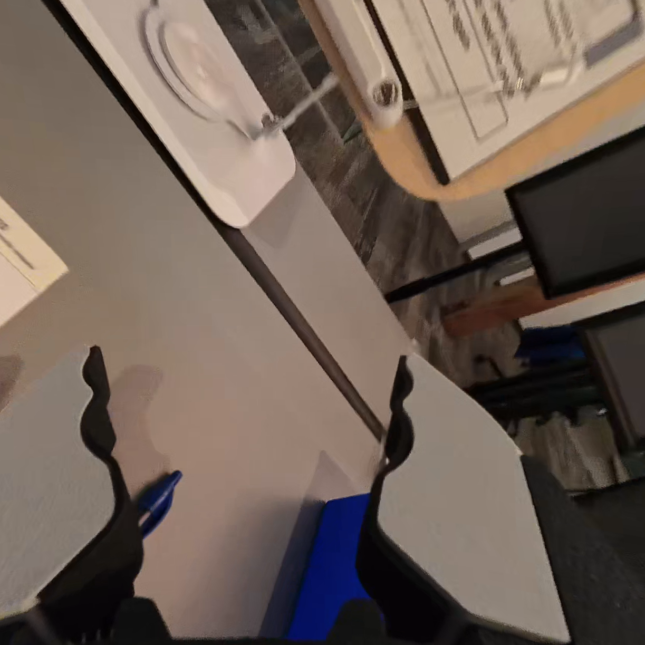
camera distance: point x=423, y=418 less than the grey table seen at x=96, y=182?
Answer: Yes
